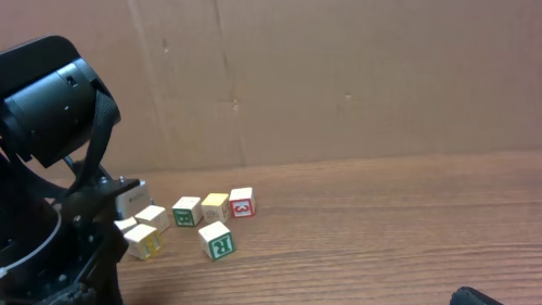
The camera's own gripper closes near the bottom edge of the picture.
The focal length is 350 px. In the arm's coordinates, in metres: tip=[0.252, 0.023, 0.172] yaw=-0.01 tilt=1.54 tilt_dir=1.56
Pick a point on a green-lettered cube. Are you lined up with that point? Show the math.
Green-lettered cube: pixel (217, 241)
Where the gripper would land if it went straight down: below the image
Error right in the image ≈ -0.096 m
Error up in the image ≈ 0.260 m
Image right, in the arm's axes = (cos(yaw), sin(yaw)) = (cos(-0.01), sin(-0.01)) = (1.000, -0.010)
Image up, in the arm's axes = (-sin(yaw), cos(yaw)) = (0.010, 1.000)
Move = error right × image right + error up × image up = -0.096 × (1.000, -0.010) + 0.260 × (0.010, 1.000) = (-0.093, 0.261) m
New position = tip + move = (0.252, 0.023) + (-0.093, 0.261) = (0.159, 0.284) m
Length of the move = √((-0.093)² + 0.261²) = 0.277 m
Lined up (within 0.02 m)? 0.277 ≥ 0.02, so no
